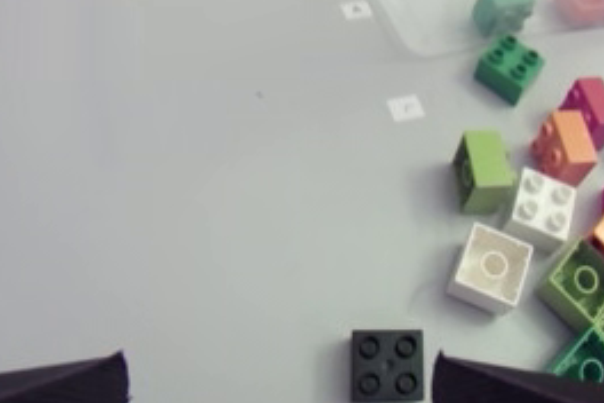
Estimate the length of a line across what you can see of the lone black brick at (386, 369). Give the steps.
Actual size ≈ 3.1 cm
Edges: (386, 330), (386, 401)
Apparent size = 401 - 330 = 71 px
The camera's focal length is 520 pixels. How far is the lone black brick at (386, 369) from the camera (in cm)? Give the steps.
Depth = focal length × actual size / apparent size = 520 × 3.1 / 71 = 22.7 cm
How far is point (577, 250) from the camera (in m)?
0.227
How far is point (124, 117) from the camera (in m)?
0.298
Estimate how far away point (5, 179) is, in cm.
29.1
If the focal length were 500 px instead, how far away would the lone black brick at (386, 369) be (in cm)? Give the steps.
Depth = focal length × actual size / apparent size = 500 × 3.1 / 71 = 21.8 cm
